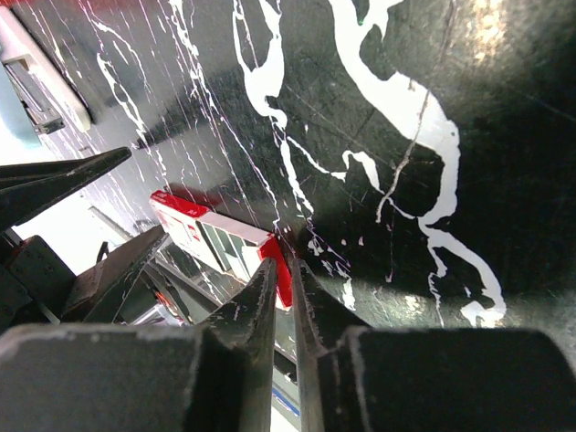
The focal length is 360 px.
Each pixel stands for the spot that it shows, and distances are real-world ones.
Estimate the distance that separates pixel (469, 90) and pixel (149, 91).
=> 144 mm
Any idea how far pixel (194, 191) is from pixel (81, 142)?
=> 241 mm
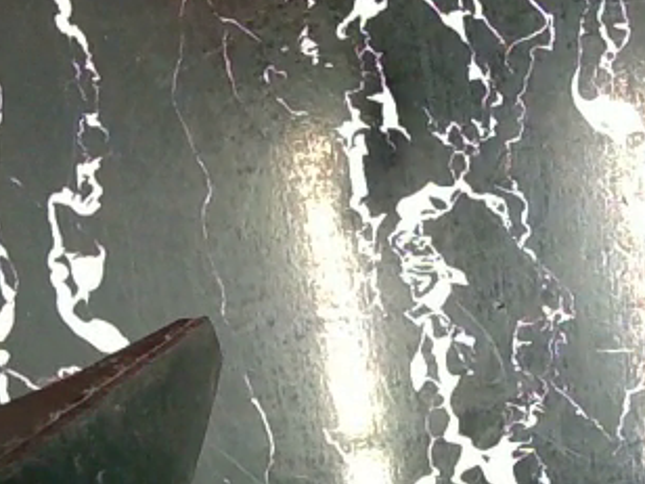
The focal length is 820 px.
Estimate the distance that separates pixel (250, 342) and pixel (568, 1).
=> 184 mm
Any idea how far pixel (419, 436) is from pixel (566, 462)?
=> 63 mm
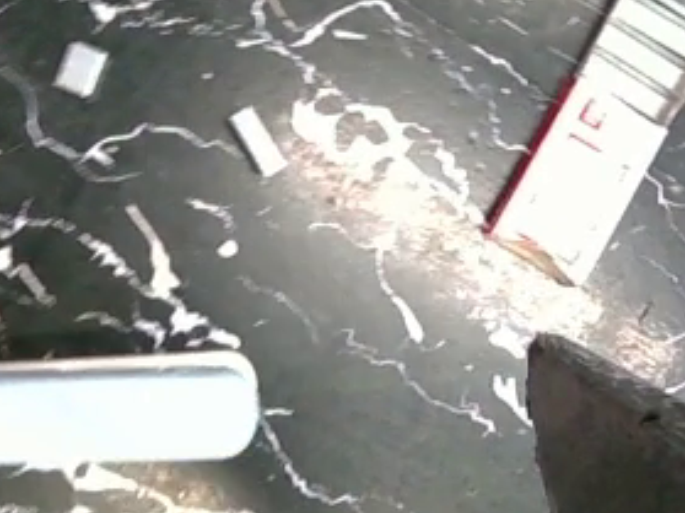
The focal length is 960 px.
Estimate the distance that separates pixel (288, 13) and pixel (148, 106).
=> 62 mm
Any idea how far pixel (546, 163) is from pixel (222, 384)?
=> 146 mm
